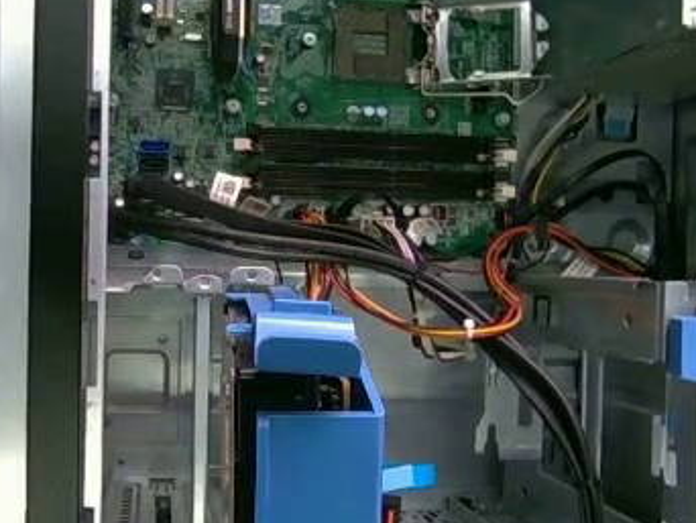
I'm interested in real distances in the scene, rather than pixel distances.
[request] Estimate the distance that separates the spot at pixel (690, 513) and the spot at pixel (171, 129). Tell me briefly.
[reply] About 306 mm, straight-line.
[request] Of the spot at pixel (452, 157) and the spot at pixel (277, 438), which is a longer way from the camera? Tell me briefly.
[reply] The farther one is the spot at pixel (452, 157).
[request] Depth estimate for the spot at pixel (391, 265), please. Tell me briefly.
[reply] Its depth is about 402 mm.
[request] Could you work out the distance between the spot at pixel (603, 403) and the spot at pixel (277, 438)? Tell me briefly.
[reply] Looks like 292 mm.
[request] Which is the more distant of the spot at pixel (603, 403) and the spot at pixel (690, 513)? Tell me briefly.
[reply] I think the spot at pixel (603, 403).
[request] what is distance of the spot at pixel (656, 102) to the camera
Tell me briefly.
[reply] The spot at pixel (656, 102) sits about 497 mm away.
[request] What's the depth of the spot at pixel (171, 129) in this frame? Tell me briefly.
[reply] Close to 437 mm.
